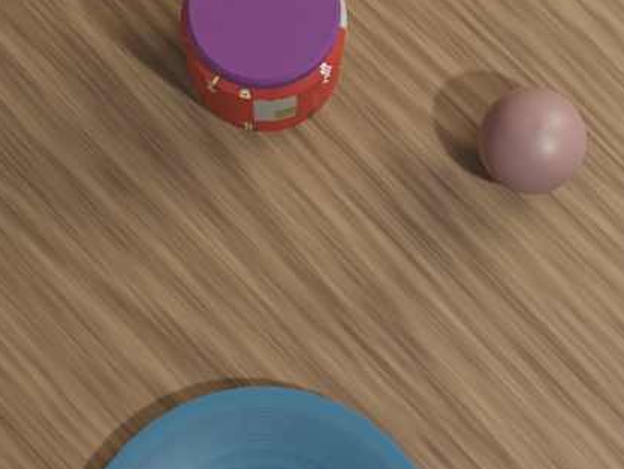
- Tell me if the jar at pixel (264, 32) is nearer to the camera than 100 cm. Yes or no?
- yes
- please estimate depth for the ball at pixel (532, 141)
Tell me briefly.
- Close to 79.4 cm.
- What depth would a depth sensor at the camera report for the spot at (296, 49)? Tell me briefly.
- Depth: 75.4 cm.
- I want to know how far the spot at (255, 374) is from the camera. Tell me briefly.
- 82.9 cm from the camera.
- Tell me the distance between the camera and the spot at (240, 21). Tell me briefly.
- 75.6 cm.
- Measure how far the jar at pixel (264, 32) and the ball at pixel (532, 141) are from each other. Tell me briefly.
- About 14.9 cm.
- What's the camera's distance to the spot at (279, 202)? Tell me briefly.
- It's about 84.3 cm away.
- Would you say the spot at (315, 441) sits under 160 cm away from the camera? Yes or no?
- yes
